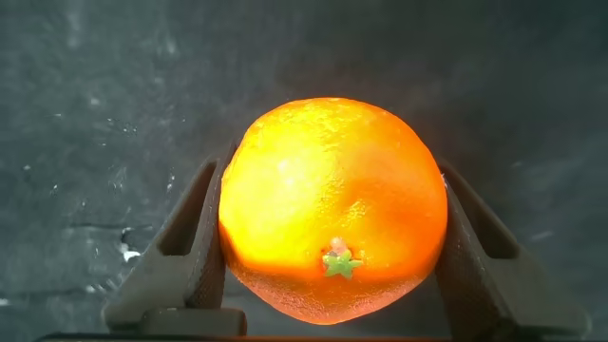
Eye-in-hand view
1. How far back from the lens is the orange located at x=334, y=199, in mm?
81 mm
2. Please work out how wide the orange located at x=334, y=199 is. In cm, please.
6.9 cm
